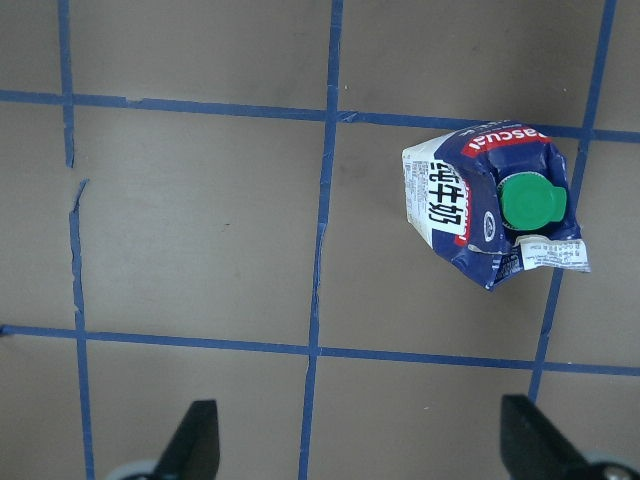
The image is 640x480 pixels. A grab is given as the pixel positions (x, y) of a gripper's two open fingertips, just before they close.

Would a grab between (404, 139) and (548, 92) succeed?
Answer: No

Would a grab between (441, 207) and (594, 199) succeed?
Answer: Yes

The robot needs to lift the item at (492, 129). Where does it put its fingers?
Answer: [[443, 280], [588, 241]]

